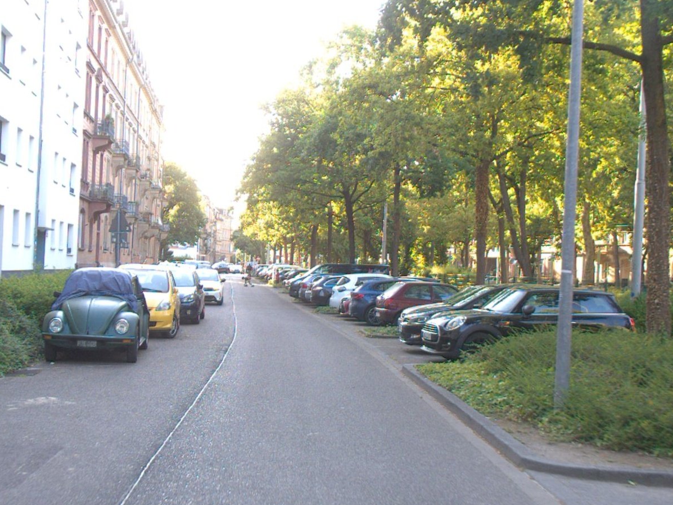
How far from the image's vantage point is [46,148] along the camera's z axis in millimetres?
39764

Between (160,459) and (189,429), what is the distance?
1.47 meters

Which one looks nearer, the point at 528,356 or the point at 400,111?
the point at 528,356

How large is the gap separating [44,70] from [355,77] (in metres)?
20.9

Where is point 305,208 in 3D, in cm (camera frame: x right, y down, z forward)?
(-215, -289, 6300)

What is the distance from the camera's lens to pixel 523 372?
11039 mm

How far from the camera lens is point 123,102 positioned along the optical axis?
66198 millimetres

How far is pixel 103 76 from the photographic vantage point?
184 ft

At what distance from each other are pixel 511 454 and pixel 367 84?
54.2 feet

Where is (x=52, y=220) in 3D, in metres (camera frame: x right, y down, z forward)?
(-13.05, -1.42, 40.94)

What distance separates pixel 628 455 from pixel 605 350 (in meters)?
3.69

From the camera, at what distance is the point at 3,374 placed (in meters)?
12.7

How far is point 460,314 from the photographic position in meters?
16.5

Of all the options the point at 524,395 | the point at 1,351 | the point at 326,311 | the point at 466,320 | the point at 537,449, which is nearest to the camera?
the point at 537,449

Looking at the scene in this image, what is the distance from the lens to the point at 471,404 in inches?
410

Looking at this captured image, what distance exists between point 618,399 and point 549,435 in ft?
2.39

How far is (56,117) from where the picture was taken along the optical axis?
40893 millimetres

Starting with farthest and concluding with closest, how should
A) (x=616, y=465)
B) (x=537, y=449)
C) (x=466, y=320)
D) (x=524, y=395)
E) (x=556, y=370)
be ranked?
(x=466, y=320) > (x=556, y=370) > (x=524, y=395) > (x=537, y=449) > (x=616, y=465)

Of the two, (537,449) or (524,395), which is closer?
(537,449)

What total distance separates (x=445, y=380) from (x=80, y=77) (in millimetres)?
39297

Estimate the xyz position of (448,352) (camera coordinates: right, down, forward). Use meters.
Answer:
(1.95, 1.68, 16.03)

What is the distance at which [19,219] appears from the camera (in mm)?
34600

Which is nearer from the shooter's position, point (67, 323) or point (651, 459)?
point (651, 459)
